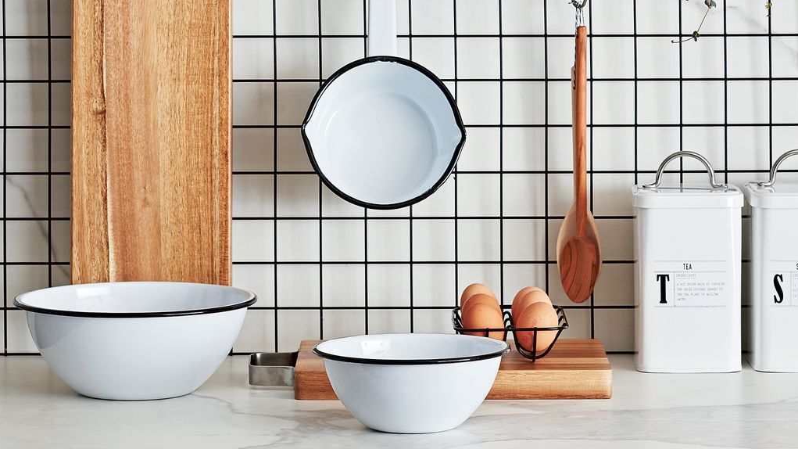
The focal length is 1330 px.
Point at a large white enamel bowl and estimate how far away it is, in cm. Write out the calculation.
Position in the image: (136, 335)
Opposite edges: (32, 337), (237, 333)
Size in the image = sqrt((237 - 32)^2 + (337 - 333)^2) = 205 px
Actual size ≈ 19.2 cm
Depth = focal length * actual size / size in the image = 1330 * 19.2 / 205 = 124.6 cm
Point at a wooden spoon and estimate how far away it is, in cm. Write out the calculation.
Position in the image: (580, 217)
Opposite edges: (577, 301), (580, 24)
Size in the image = sqrt((580 - 577)^2 + (301 - 24)^2) = 277 px
Actual size ≈ 29.1 cm
Depth = focal length * actual size / size in the image = 1330 * 29.1 / 277 = 139.7 cm
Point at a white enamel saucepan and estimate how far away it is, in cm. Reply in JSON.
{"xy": [383, 116], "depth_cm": 141.6}
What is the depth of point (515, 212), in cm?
143.6
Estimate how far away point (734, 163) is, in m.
1.436
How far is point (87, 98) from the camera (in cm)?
138.8
